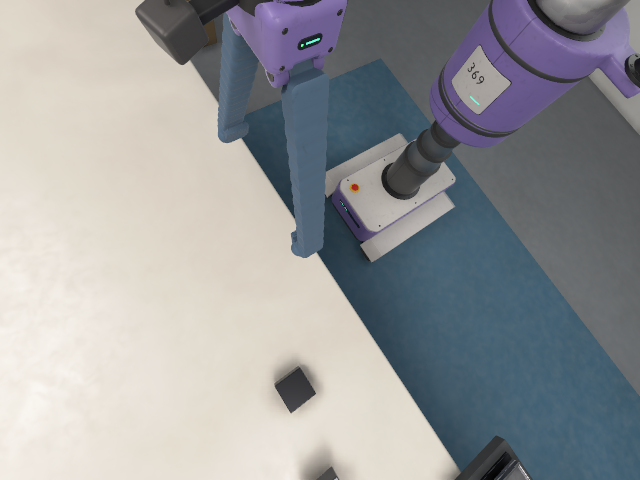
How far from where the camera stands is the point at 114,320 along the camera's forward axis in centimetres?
59.6

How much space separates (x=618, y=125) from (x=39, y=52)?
3.249 m

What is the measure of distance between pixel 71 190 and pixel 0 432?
0.452 m

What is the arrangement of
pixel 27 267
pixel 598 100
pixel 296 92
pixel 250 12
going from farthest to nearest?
pixel 598 100, pixel 27 267, pixel 296 92, pixel 250 12

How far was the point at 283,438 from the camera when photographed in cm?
59.5

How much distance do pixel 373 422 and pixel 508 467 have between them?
27.4cm

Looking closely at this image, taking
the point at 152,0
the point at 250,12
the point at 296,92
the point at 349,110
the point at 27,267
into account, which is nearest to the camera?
the point at 152,0

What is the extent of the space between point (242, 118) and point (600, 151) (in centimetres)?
269.8

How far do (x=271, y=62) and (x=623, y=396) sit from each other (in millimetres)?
2397

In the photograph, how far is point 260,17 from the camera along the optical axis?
0.175 metres

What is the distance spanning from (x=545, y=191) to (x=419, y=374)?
1.427 meters

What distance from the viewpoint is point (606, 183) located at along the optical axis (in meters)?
2.049

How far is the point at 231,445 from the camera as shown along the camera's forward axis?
57.6 centimetres

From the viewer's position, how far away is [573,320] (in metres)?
1.705

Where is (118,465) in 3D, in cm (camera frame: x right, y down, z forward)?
(-35.5, 39.8, 53.7)

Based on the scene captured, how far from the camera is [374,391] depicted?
0.650 meters

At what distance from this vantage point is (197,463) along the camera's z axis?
1.833ft

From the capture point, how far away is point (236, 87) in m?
0.334

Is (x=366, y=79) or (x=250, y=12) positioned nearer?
(x=250, y=12)

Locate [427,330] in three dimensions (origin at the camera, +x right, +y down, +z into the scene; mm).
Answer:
(541, 456, 1533)

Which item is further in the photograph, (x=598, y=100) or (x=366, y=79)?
(x=598, y=100)

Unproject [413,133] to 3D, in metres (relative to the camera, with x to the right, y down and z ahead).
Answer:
(0.569, -0.648, 1.852)

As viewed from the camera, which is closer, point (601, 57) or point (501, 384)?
point (601, 57)
